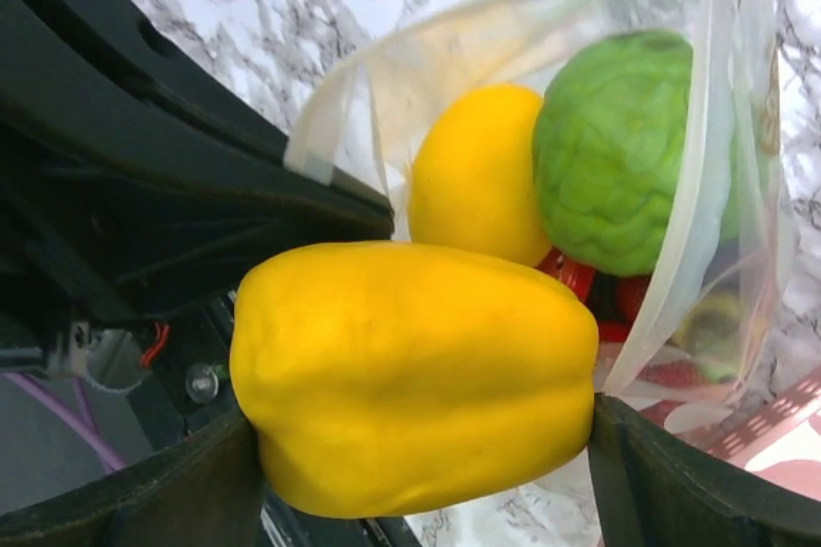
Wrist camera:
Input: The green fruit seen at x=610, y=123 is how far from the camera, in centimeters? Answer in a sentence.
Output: The photo places the green fruit seen at x=610, y=123 at a depth of 15.3 cm.
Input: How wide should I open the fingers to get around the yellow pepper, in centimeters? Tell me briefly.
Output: Edge to edge, the yellow pepper spans 8.2 cm.
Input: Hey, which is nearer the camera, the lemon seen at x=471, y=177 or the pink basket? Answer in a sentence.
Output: When the lemon seen at x=471, y=177 and the pink basket are compared by distance to the camera, the closer is the lemon.
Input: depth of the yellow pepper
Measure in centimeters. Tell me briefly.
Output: The yellow pepper is at a depth of 12.1 cm.
